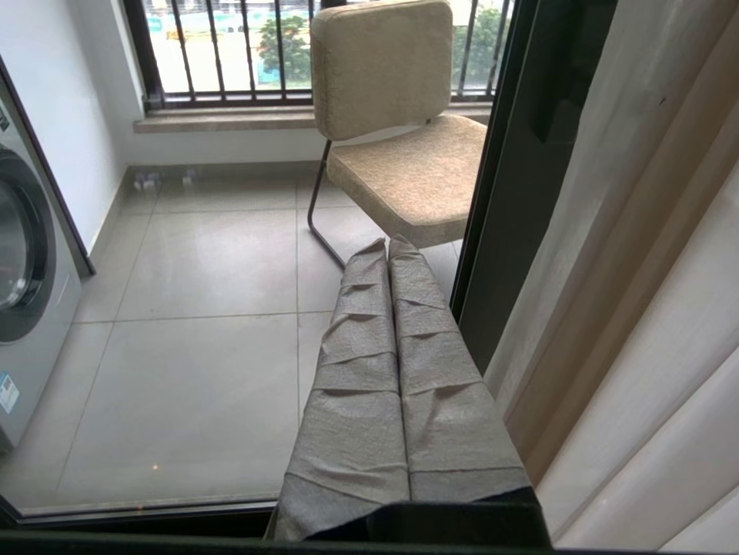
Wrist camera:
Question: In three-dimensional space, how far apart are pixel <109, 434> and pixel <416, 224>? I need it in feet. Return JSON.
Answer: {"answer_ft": 3.2}

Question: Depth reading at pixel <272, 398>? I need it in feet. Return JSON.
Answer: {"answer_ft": 4.5}

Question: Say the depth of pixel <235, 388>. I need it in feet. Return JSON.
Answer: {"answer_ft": 4.5}

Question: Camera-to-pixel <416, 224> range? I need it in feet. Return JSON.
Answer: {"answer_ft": 4.3}

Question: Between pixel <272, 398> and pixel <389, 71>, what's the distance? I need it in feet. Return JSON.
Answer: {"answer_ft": 3.6}

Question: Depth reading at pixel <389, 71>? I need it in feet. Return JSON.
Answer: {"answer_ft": 5.3}

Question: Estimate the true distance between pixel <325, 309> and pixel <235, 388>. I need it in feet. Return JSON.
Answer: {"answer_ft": 1.3}

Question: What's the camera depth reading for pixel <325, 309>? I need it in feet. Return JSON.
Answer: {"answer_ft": 5.3}

